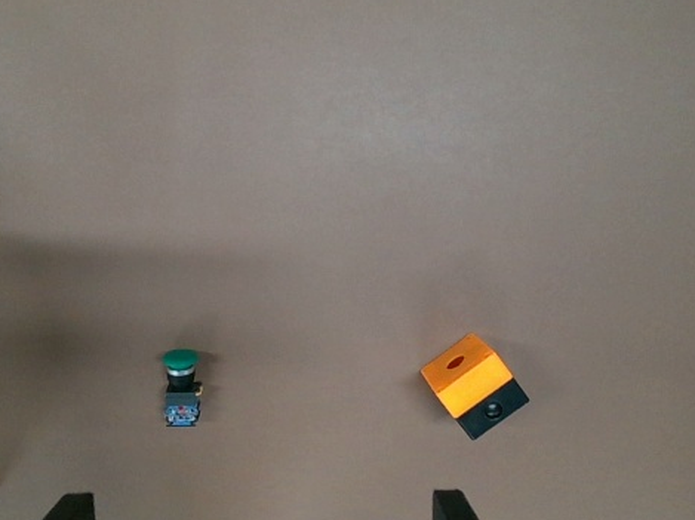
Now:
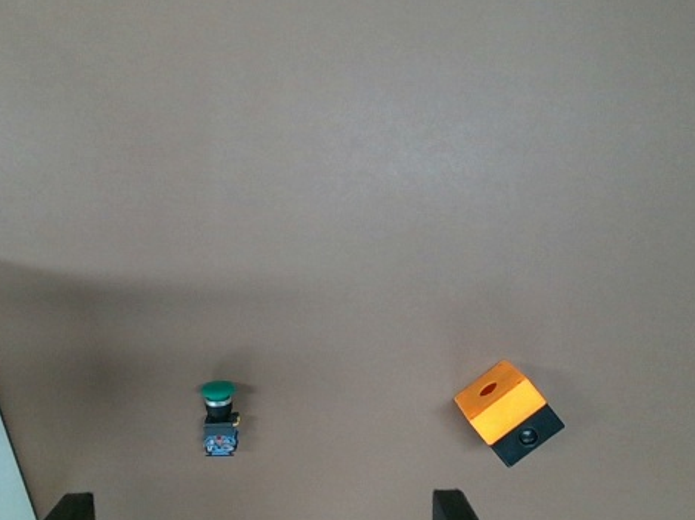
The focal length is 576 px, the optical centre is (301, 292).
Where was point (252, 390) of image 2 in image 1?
[216, 359]
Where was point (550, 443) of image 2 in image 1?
[514, 417]
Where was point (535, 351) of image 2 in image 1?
[503, 325]
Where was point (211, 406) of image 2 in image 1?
[172, 375]
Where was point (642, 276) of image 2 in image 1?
[611, 252]
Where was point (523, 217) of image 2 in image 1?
[498, 189]
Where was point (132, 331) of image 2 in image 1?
[90, 295]
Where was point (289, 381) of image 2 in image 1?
[254, 351]
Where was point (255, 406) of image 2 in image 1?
[218, 376]
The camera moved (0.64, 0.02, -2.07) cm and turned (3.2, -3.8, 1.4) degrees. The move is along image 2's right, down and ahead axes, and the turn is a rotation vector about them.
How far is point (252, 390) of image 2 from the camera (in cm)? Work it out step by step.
Same point in image 1: (216, 359)
Lens distortion: small
Corrected for the turn = (216, 359) rotated by (-3.2, 3.8, -1.4) degrees = (256, 393)
Disparity in x = 256 - 252 = 4 px, too small to triangulate
Depth by eye ≈ 65.4 cm
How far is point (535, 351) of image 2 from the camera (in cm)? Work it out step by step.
Same point in image 1: (503, 325)
Lens distortion: small
Corrected for the turn = (503, 325) rotated by (-3.2, 3.8, -1.4) degrees = (549, 353)
Disparity in x = 549 - 535 = 14 px
Pixels from centre = 549 - 301 = 248 px
Depth = (focal length * move right - pixels from centre * move ahead) / disparity = (576 * 0.64 - 248 * (-2.07)) / 14 = (368.64 - (-513.36)) / 14 = 882 / 14 = 63.0 cm
